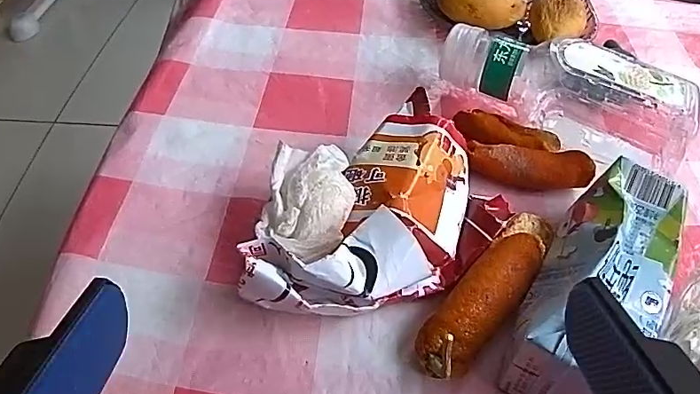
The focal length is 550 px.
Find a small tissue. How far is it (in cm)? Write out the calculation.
Position in the image: (303, 216)
Opposite edges: (271, 195), (350, 210)
Apparent span = sqrt((350 - 271)^2 + (210 - 195)^2) = 80 px
Physical span: about 3.8 cm
Depth = focal length * physical span / apparent span = 550 * 3.8 / 80 = 26.1 cm
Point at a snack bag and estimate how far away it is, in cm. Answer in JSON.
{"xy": [397, 248], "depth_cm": 22.4}
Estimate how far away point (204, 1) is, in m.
0.431
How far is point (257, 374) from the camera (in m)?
0.213
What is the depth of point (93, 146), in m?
0.941
